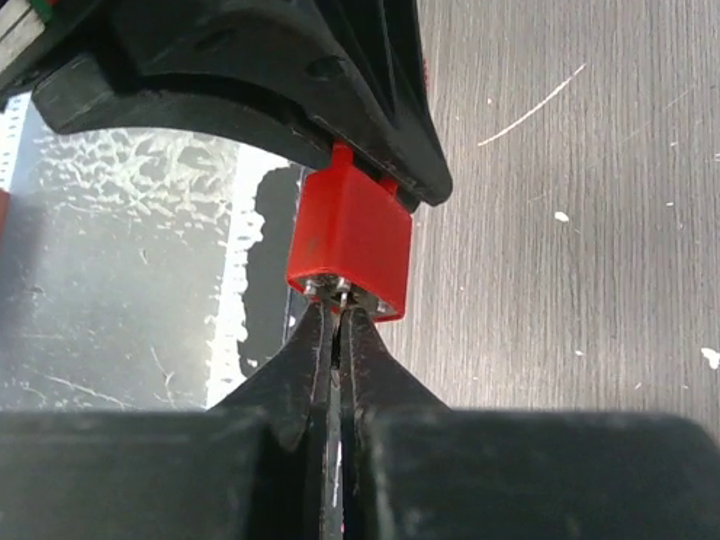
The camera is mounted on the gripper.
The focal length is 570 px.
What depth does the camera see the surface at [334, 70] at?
Estimated at 12.4 cm.
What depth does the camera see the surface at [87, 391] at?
Estimated at 50.1 cm.
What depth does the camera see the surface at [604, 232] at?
Estimated at 32.5 cm.
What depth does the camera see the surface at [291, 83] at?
Estimated at 12.4 cm.
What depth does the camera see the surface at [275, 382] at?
Estimated at 9.3 cm.
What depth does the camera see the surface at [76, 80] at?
Estimated at 10.1 cm.
